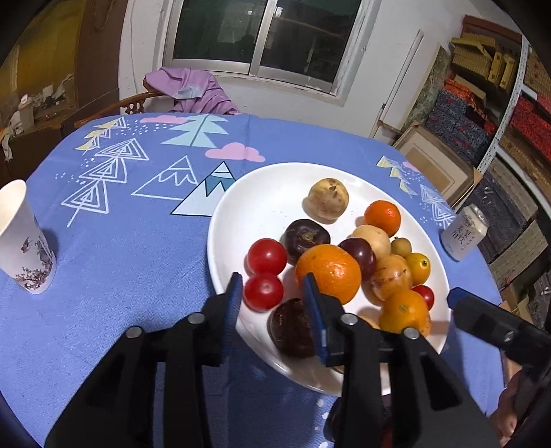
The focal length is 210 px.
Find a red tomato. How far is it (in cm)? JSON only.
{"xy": [263, 292], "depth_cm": 13.0}
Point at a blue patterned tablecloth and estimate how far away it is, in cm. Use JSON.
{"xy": [121, 258], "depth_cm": 15.0}
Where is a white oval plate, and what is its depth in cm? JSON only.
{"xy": [262, 186], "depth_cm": 21.6}
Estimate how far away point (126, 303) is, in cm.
12.7
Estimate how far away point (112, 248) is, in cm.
15.3
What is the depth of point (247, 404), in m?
0.102
